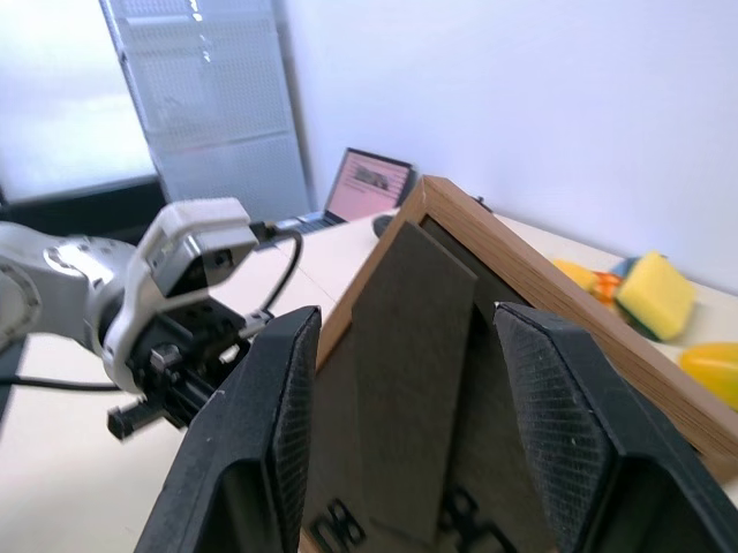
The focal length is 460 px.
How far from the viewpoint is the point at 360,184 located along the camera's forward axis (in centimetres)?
118.4

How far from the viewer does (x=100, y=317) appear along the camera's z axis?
25.5 cm

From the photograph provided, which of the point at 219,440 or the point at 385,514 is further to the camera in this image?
the point at 385,514

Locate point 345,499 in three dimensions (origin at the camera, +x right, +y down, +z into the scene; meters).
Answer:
(-0.008, 0.099, 0.200)

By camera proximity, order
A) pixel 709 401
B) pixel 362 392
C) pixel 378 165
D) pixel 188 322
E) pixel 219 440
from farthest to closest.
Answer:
pixel 378 165 > pixel 188 322 > pixel 362 392 > pixel 709 401 > pixel 219 440

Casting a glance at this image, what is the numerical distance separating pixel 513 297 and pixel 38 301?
0.855ft

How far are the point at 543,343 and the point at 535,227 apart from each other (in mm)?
733

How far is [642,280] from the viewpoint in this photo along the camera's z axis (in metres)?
0.488

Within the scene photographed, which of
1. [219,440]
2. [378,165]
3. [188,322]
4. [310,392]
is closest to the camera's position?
[219,440]

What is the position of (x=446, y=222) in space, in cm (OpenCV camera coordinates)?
(2.8, -1.8, 15.4)

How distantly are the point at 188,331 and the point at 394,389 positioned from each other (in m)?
0.116

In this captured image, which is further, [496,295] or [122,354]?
[122,354]

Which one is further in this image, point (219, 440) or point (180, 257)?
point (180, 257)

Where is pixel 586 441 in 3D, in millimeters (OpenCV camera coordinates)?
(31, 23, 64)

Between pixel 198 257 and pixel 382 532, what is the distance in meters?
0.145

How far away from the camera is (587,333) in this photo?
79 mm

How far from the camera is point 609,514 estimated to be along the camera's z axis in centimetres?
6.2

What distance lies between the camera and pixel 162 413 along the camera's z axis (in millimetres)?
229

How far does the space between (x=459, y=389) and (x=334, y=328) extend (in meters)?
0.058

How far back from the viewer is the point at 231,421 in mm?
65

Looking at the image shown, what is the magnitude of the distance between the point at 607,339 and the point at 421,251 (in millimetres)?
62

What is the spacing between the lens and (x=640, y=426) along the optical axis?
6.1cm

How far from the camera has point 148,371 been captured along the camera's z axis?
9.09 inches
